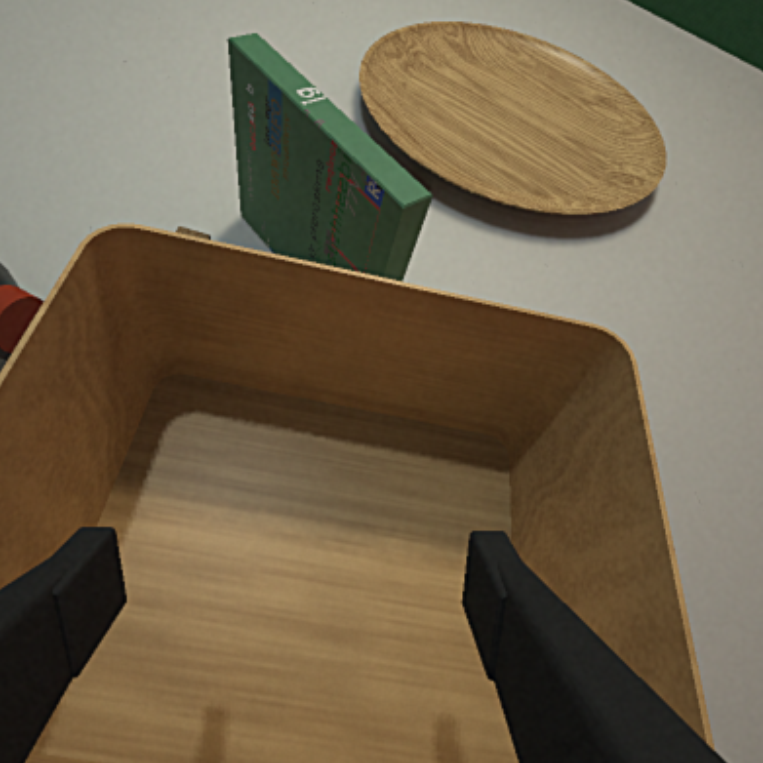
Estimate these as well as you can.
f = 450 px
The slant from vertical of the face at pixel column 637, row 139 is 66 deg.
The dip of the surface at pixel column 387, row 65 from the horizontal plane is 23 deg.
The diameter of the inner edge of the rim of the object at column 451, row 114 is 263 millimetres.
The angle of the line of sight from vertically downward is 33 deg.
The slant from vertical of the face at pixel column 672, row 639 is 0 deg.
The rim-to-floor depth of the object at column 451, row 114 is 16 millimetres.
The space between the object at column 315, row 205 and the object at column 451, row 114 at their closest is 112 millimetres.
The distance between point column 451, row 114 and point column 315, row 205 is 252 millimetres.
